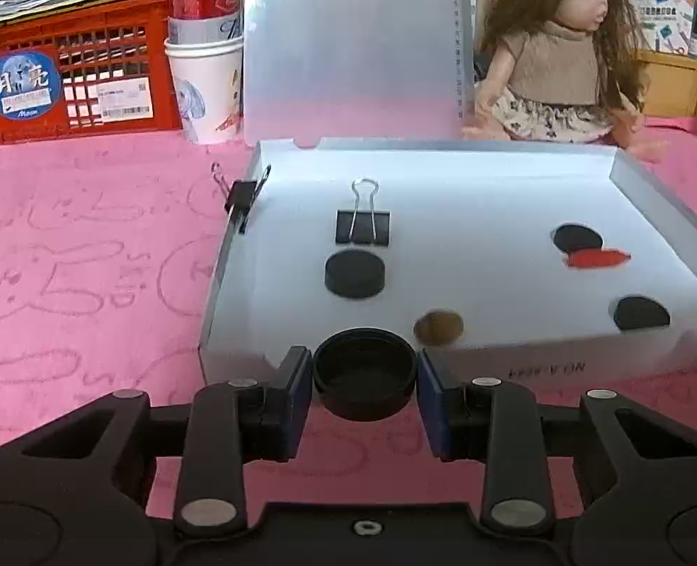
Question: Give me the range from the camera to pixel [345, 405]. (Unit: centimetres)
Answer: 14.8 centimetres

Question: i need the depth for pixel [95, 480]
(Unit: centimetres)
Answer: 6.5 centimetres

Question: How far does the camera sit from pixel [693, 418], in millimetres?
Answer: 213 millimetres

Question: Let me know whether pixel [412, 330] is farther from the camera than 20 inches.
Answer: Nope

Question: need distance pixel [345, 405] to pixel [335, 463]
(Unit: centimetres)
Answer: 7.1 centimetres

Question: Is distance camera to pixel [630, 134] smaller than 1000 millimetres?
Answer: Yep

